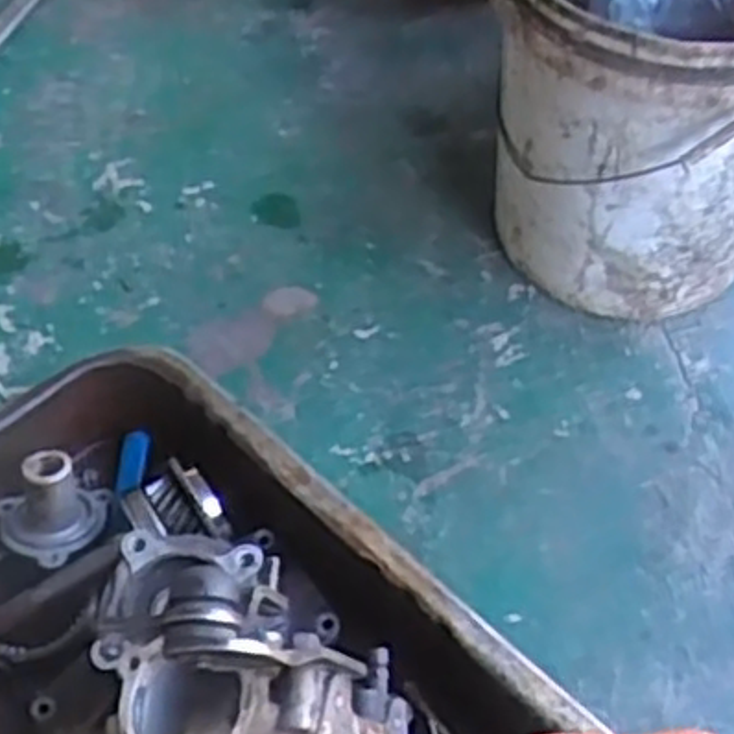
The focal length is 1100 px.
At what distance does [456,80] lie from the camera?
1228 mm

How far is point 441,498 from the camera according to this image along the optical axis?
2.859ft

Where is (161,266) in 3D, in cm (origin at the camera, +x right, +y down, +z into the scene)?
(-18.9, -9.3, 102.6)

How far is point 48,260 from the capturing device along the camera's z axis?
1023 mm

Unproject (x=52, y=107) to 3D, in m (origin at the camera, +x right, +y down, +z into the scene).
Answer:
(-0.320, -0.265, 1.140)

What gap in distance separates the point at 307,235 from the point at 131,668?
22.45 inches

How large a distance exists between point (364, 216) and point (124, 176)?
237mm

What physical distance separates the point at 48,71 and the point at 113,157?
149 mm

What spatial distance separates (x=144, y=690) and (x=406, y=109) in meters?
0.836

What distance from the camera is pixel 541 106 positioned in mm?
846

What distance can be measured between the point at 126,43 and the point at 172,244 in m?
0.302

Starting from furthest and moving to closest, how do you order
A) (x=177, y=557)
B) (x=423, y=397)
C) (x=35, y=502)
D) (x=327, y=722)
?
(x=423, y=397) → (x=35, y=502) → (x=177, y=557) → (x=327, y=722)

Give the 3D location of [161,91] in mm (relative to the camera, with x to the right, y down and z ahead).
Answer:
(-216, -291, 1168)

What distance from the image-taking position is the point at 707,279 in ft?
3.119

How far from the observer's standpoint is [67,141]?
1115 millimetres

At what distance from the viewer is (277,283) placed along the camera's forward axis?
1.026 metres

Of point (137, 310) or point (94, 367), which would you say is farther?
point (137, 310)

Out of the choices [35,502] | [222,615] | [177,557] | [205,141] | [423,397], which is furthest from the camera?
[205,141]

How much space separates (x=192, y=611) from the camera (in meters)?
0.496

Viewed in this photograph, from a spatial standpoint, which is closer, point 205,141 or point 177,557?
point 177,557

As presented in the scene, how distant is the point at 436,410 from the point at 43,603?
1.127 ft

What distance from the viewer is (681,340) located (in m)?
0.972

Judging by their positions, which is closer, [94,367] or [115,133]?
[94,367]
